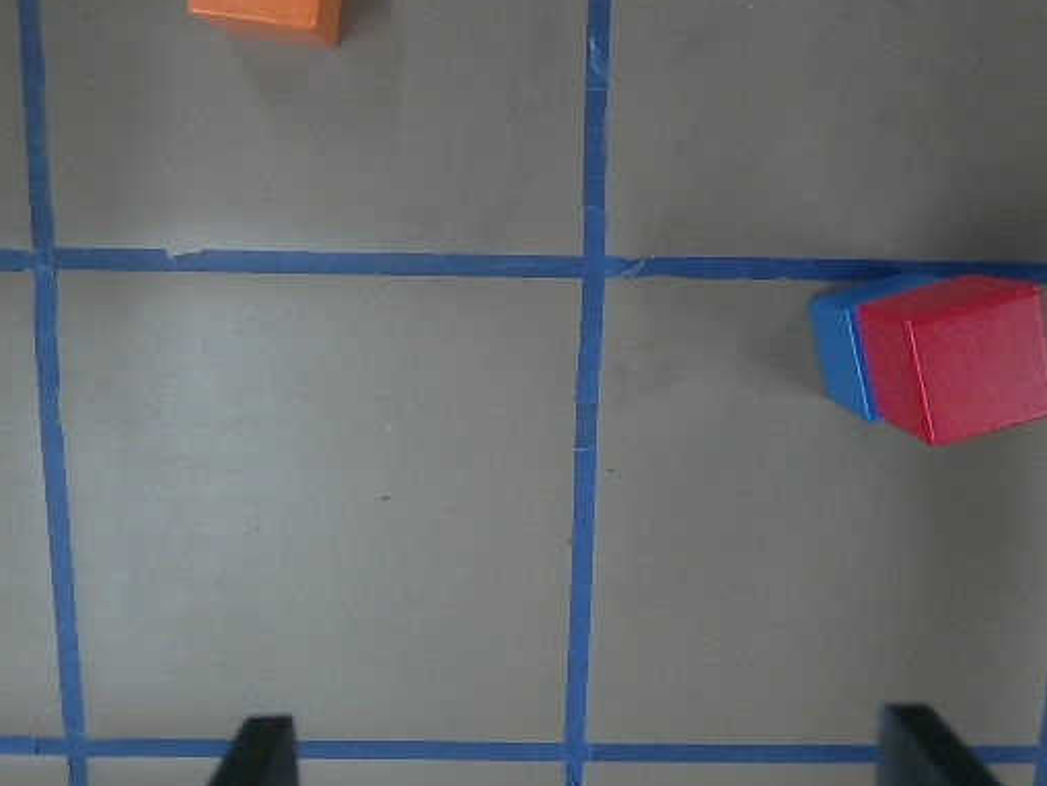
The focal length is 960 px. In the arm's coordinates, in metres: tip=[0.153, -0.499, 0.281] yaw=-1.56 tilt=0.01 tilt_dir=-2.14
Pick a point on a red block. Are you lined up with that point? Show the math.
Red block: at (955, 350)
Spot straight below the gripper: (529, 437)
Offset right in the picture ≈ 0.150 m
Offset up in the picture ≈ 0.044 m
Picture right, in the arm's axes = (cos(yaw), sin(yaw)) = (cos(-1.56), sin(-1.56)) = (0.011, -1.000)
Picture up, in the arm's axes = (-sin(yaw), cos(yaw)) = (1.000, 0.011)
Move = offset right · picture right + offset up · picture up = 0.150 · (0.011, -1.000) + 0.044 · (1.000, 0.011) = (0.046, -0.150) m
Target = tip + move = (0.153, -0.499) + (0.046, -0.150) = (0.199, -0.649) m
Distance to move = √(0.046² + (-0.150)²) = 0.157 m
Lined up (within 0.02 m)? 0.157 ≥ 0.02, so no
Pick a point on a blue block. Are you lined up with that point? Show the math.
Blue block: at (832, 313)
Spot straight below the gripper: (529, 437)
Offset right in the picture ≈ 0.129 m
Offset up in the picture ≈ 0.056 m
Picture right, in the arm's axes = (cos(yaw), sin(yaw)) = (cos(-1.56), sin(-1.56)) = (0.011, -1.000)
Picture up, in the arm's axes = (-sin(yaw), cos(yaw)) = (1.000, 0.011)
Move = offset right · picture right + offset up · picture up = 0.129 · (0.011, -1.000) + 0.056 · (1.000, 0.011) = (0.057, -0.128) m
Target = tip + move = (0.153, -0.499) + (0.057, -0.128) = (0.210, -0.627) m
Distance to move = √(0.057² + (-0.128)²) = 0.140 m
Lined up (within 0.02 m)? 0.140 ≥ 0.02, so no
